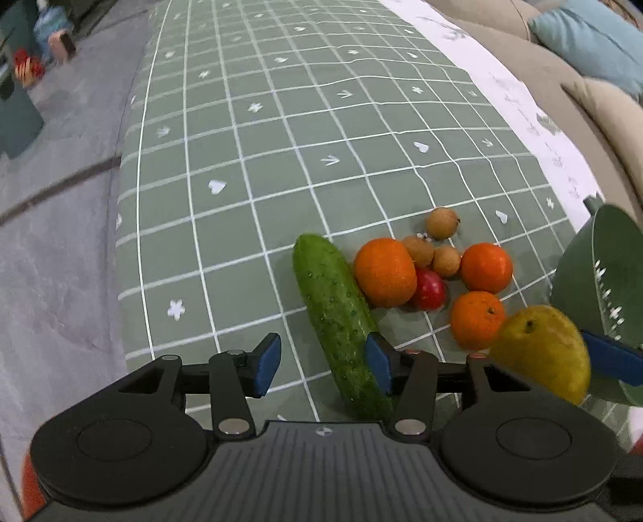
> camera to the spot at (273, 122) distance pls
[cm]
26.5 centimetres
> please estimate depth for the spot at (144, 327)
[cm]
18.7 centimetres
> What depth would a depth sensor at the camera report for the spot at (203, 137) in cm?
25.2 centimetres
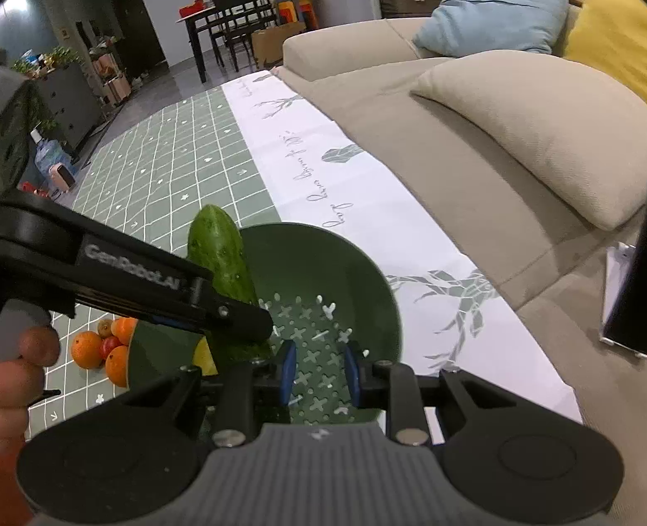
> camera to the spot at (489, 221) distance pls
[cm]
32.4 centimetres
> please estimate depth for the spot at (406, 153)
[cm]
41.7 centimetres
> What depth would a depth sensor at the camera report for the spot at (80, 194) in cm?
59.6 centimetres
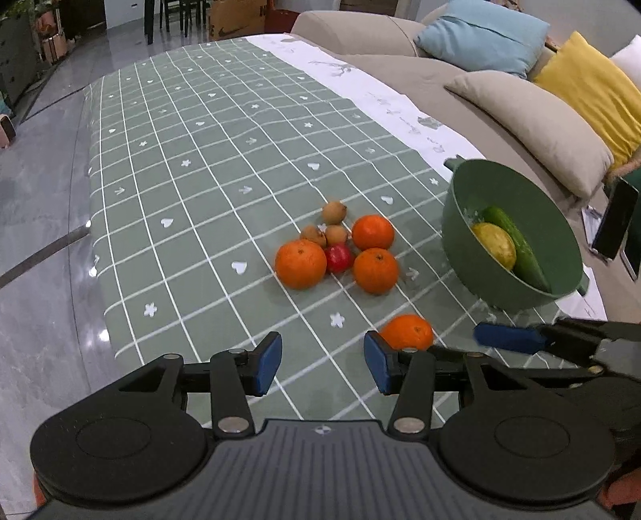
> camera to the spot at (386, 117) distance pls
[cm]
48.9 centimetres
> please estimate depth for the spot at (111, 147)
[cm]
36.5 centimetres
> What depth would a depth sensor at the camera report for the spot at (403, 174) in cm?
39.8 centimetres
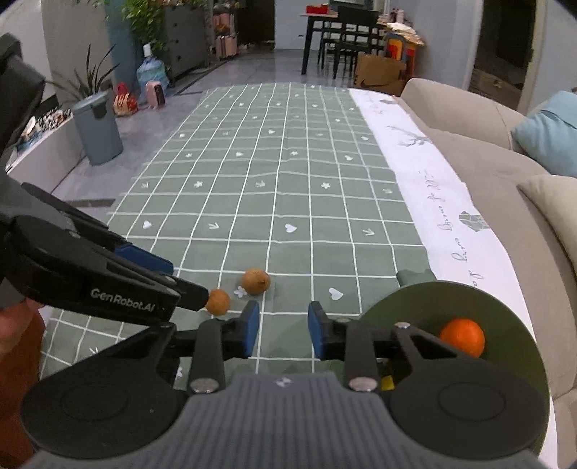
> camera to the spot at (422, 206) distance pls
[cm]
37.6 centimetres
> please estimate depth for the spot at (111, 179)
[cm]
116.5 centimetres
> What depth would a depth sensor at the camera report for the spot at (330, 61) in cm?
308.8 centimetres
